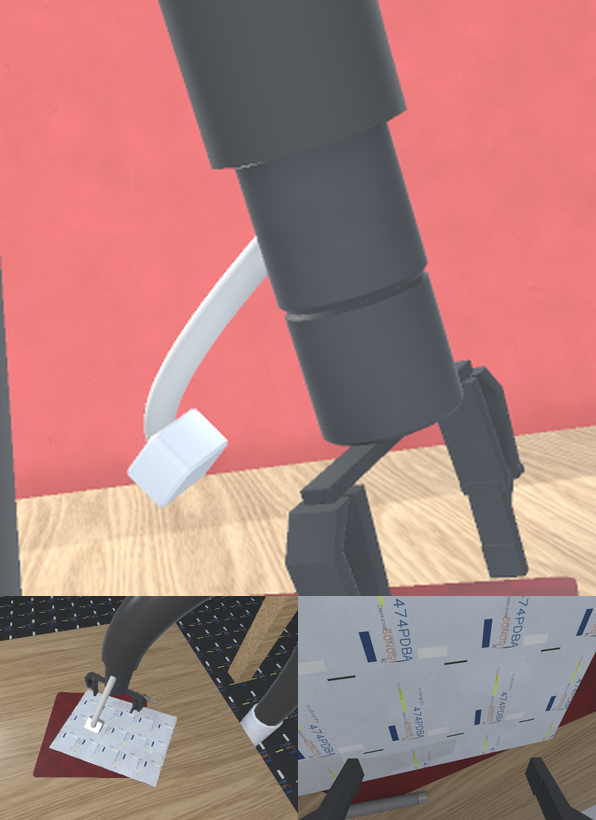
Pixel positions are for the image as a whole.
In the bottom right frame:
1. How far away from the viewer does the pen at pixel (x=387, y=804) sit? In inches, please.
6.7
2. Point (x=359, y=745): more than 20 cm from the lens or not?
no
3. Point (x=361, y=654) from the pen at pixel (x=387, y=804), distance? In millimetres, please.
135
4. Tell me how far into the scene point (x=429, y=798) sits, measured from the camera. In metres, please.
0.198
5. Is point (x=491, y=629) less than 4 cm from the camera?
no
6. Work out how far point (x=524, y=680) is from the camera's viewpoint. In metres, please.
0.126
